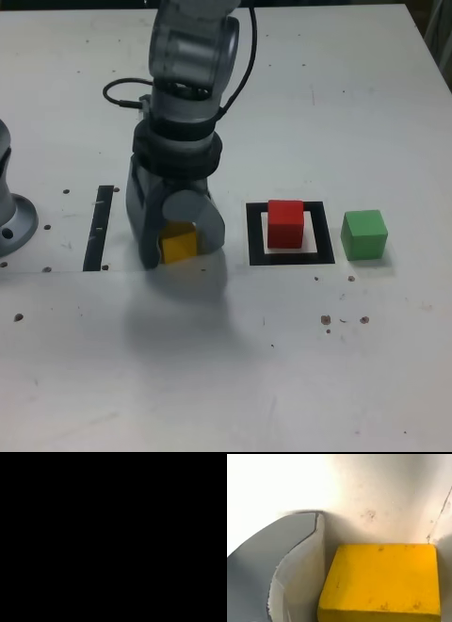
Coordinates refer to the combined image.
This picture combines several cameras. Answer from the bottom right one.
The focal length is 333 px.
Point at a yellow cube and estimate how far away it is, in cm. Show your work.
Position in the image: (382, 596)
Edge pixels: (320, 597), (439, 594)
Size in the image = √((439 - 320)² + (597 - 594)²) = 119 px
Actual size ≈ 4.0 cm
Distance from the camera = focal length · actual size / size in the image = 333 · 4.0 / 119 = 11.2 cm
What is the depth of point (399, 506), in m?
0.127
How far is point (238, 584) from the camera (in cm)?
8.7
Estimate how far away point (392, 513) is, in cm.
12.9
